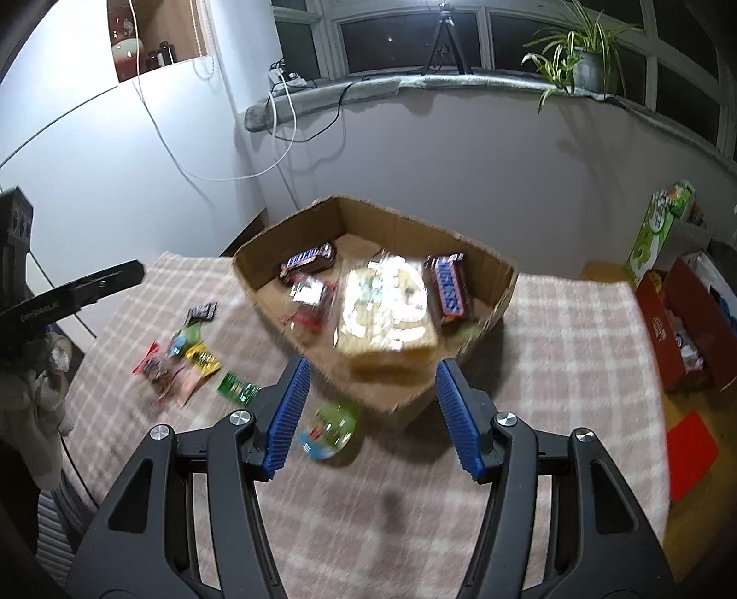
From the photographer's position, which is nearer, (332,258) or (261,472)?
(261,472)

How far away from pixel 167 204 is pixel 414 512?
668 millimetres

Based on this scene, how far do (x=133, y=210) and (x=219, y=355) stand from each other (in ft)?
1.316

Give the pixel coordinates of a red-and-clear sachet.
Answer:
(306, 299)

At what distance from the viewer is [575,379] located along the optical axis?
193 mm

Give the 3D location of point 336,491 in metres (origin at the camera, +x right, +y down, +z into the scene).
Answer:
(-0.024, 0.146, 0.168)

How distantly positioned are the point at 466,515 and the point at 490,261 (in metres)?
0.208

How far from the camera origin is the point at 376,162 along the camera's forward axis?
2.046ft

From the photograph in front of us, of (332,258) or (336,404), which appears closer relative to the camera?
(336,404)

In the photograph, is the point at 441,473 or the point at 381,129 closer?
the point at 441,473

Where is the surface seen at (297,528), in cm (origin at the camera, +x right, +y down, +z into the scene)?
(-5.2, 17.2, 14.7)

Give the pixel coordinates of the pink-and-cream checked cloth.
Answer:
(576, 350)

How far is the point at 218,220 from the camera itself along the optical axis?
0.643m

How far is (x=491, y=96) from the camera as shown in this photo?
0.434m

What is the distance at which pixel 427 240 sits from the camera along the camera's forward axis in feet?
0.936

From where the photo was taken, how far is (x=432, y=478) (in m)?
0.167

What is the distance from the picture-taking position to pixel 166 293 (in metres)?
0.372

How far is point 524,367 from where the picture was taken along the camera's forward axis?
21.5 centimetres

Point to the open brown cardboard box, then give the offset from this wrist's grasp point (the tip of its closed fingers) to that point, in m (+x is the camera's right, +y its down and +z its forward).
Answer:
[396, 221], offset (0.028, -0.113, 0.176)

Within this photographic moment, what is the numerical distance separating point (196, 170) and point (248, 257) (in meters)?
0.430

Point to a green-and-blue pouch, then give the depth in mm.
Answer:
(329, 428), 190 mm
